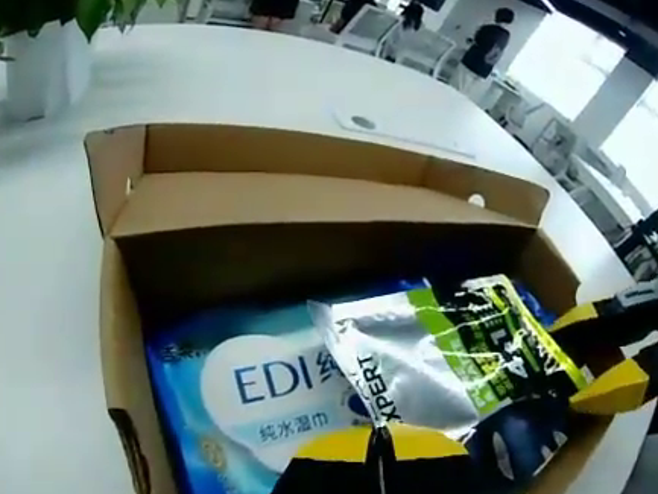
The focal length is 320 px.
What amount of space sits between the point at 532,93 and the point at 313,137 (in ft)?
18.083

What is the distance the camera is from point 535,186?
24.2 centimetres

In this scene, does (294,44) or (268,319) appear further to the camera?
(294,44)

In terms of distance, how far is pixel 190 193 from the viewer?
0.551 ft

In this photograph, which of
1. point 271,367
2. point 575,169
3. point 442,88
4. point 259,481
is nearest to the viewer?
point 259,481

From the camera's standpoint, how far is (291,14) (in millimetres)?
2204

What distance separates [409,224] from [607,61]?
5.983 m

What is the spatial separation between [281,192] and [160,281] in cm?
9.8

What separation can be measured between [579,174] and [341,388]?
2.467 m

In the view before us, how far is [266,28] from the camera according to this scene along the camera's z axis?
221.1 centimetres

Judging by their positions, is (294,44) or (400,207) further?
(294,44)

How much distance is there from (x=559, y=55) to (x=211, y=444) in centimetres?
626.7

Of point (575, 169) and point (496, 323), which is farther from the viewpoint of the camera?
point (575, 169)

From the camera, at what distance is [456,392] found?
0.124 meters

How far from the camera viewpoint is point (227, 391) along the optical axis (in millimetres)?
134

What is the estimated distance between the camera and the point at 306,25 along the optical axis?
240.3 cm

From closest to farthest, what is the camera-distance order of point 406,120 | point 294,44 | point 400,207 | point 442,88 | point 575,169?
point 400,207 < point 406,120 < point 294,44 < point 442,88 < point 575,169

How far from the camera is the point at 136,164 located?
7.20 inches

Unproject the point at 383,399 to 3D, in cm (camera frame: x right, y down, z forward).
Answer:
(2.1, 6.1, 11.7)

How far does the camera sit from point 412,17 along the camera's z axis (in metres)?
2.641

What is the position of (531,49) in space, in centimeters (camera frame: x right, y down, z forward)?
(333.8, -370.8, 409.8)

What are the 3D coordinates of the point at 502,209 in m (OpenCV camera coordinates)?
(0.158, -0.039, 0.266)

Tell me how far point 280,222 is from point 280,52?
68.0 centimetres
